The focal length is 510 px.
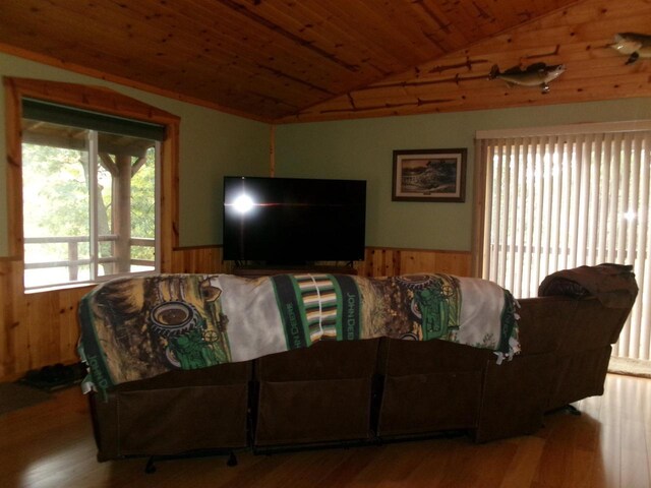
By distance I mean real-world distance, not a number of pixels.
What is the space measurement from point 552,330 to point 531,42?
125 inches

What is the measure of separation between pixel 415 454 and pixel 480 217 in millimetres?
3035

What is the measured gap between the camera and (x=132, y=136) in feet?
14.7

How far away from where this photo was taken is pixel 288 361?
236 cm

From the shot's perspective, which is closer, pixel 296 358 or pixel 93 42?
pixel 296 358

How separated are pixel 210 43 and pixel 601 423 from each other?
3858mm

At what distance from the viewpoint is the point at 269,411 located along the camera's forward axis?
2.40 m

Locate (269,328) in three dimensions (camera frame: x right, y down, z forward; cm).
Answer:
(-25, 38, 226)

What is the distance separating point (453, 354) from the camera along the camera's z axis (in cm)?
255

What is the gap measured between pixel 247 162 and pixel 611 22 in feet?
12.5

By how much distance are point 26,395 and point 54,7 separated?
2.50m

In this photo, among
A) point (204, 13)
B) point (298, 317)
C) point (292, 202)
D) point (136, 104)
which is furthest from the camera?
point (292, 202)

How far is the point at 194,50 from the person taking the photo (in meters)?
4.09

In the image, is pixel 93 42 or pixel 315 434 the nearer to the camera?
pixel 315 434

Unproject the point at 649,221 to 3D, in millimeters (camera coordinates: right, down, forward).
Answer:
(2782, -197, 4371)

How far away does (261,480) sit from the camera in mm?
2363

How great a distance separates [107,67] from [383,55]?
247cm

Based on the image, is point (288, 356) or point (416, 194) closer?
point (288, 356)

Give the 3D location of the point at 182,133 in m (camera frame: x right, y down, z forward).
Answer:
(-1.39, -1.08, 4.96)

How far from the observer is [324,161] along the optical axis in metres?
6.00

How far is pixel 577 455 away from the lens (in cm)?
269

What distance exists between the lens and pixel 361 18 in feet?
13.2

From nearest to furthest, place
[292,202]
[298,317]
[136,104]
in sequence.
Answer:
[298,317] → [136,104] → [292,202]
